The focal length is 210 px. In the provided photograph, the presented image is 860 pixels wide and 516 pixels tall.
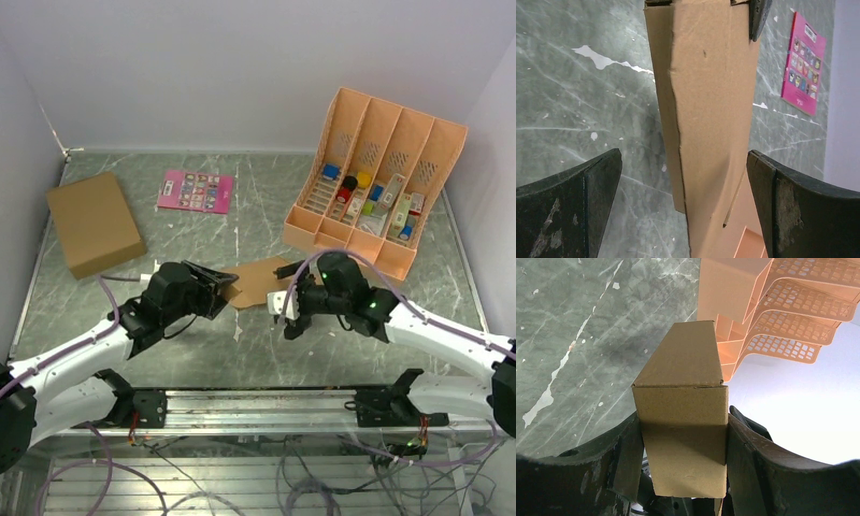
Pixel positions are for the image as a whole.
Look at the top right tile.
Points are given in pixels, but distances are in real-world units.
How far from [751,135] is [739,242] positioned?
171mm

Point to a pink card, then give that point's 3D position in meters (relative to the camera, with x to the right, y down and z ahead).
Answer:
(805, 59), at (0.254, -0.153, 0.470)

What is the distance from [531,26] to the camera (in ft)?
0.62

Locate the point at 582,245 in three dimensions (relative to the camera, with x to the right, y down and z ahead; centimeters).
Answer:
(-5.0, 5.4, 9.5)

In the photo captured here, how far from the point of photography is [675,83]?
7.6 cm

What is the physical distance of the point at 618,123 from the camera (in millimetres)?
236

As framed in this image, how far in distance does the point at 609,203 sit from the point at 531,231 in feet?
0.20

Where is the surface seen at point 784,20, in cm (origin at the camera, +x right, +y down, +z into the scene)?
(19.0, -21.9, 43.1)

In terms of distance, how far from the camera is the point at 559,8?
0.20m

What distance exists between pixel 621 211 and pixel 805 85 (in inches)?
17.68

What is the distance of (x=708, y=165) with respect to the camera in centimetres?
11.9

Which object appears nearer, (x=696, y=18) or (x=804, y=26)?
(x=696, y=18)

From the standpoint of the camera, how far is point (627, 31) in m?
0.24

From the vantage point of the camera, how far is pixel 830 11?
22.28 inches

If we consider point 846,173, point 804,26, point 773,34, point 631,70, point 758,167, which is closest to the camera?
point 758,167

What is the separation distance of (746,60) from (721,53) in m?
0.05

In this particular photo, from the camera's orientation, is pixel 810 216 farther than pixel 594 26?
No

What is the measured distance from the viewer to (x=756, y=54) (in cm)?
17.0
